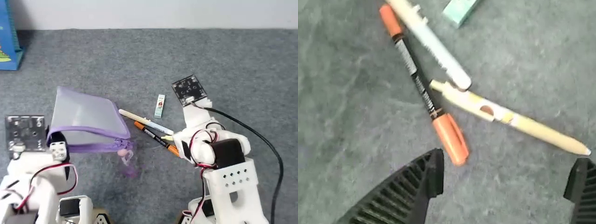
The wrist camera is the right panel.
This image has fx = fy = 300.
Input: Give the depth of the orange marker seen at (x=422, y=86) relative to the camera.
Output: 24.7 cm.
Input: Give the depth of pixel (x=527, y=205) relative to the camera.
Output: 24.5 cm.
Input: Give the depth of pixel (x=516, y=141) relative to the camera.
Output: 25.0 cm.
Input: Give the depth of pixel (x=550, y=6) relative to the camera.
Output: 26.1 cm.
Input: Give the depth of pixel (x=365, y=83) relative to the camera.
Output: 25.5 cm.
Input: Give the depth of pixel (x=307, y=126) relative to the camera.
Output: 25.1 cm.
